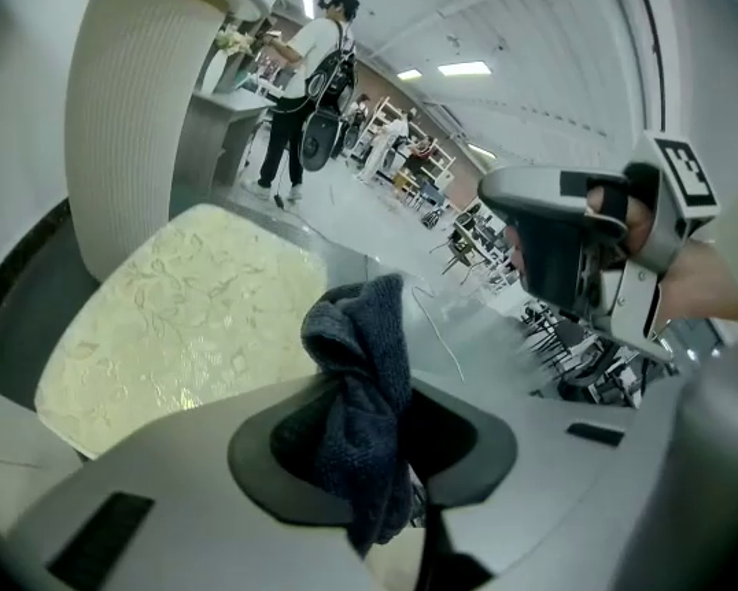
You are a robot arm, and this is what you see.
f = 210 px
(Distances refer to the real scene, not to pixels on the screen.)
[request] What is the Euclidean distance between the point at (237, 210) and the point at (519, 359)?
[reply] The segment joining the point at (237, 210) and the point at (519, 359) has a length of 2.82 metres.
[request] Can you tell how far the point at (486, 320) is from the camera?
[reply] The image puts the point at (486, 320) at a depth of 2.14 metres.
[request] Depth of the point at (543, 250) from the viewer?
[reply] From the look of it, the point at (543, 250) is 0.12 metres from the camera.
[request] Using depth, how far is the point at (364, 195) from the point at (382, 215)?
[reply] The vector from the point at (364, 195) to the point at (382, 215) has a length of 0.57 metres.
